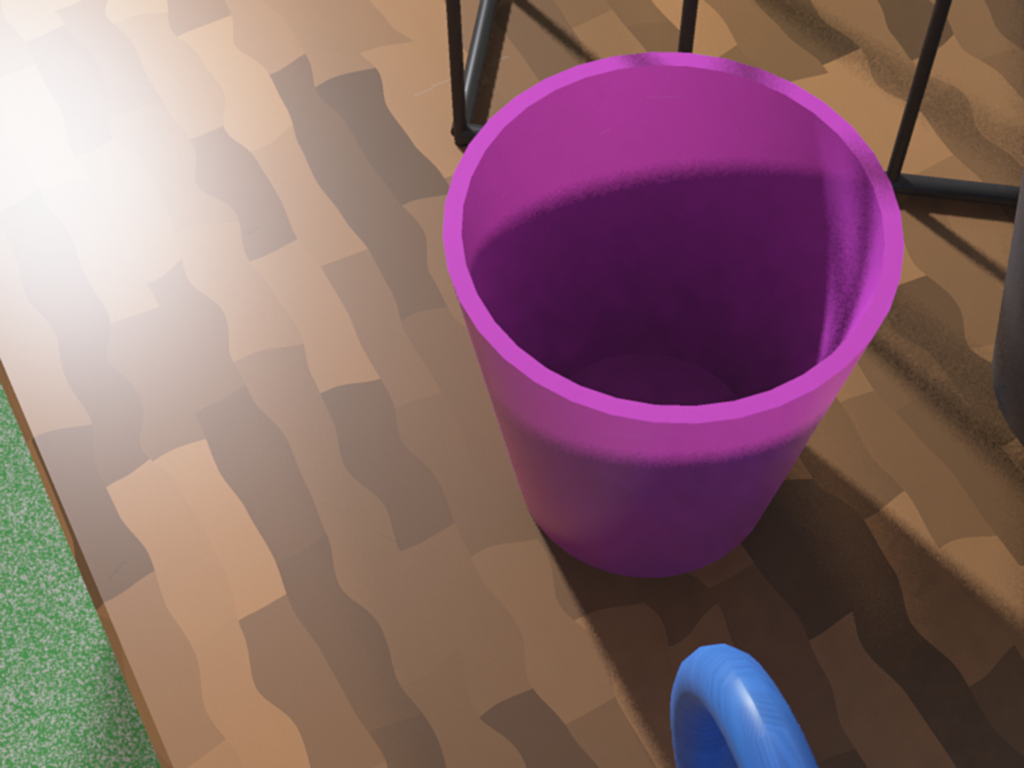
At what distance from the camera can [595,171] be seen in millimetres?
302

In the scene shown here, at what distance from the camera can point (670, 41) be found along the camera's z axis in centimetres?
39.4

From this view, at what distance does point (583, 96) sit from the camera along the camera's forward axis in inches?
11.33

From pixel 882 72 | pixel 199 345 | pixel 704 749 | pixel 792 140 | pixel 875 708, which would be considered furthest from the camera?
pixel 882 72

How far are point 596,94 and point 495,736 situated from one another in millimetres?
117

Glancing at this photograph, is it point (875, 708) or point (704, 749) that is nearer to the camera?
point (704, 749)

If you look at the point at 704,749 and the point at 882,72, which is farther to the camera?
the point at 882,72

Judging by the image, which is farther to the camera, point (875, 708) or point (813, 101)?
point (875, 708)

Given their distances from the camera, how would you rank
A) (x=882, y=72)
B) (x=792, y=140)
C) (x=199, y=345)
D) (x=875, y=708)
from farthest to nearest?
(x=882, y=72) → (x=199, y=345) → (x=875, y=708) → (x=792, y=140)

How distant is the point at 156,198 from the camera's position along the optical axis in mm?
371

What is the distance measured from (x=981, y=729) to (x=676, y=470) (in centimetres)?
8.6

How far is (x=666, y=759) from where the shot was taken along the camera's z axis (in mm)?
304

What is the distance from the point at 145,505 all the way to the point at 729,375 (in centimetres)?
11.9

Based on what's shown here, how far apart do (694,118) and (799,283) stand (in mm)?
36

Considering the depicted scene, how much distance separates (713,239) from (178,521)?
118mm

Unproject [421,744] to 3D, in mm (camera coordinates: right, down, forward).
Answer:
(-16, 66, 306)

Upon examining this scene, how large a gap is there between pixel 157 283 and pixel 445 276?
0.202ft

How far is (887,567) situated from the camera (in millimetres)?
323

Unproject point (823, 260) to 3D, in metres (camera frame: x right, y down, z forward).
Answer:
(0.054, -0.022, 0.294)

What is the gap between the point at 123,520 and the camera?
0.33 m

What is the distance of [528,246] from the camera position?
0.30 metres

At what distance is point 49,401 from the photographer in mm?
345

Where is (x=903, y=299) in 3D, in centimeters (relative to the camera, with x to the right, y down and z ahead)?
(8.3, -1.8, 35.5)
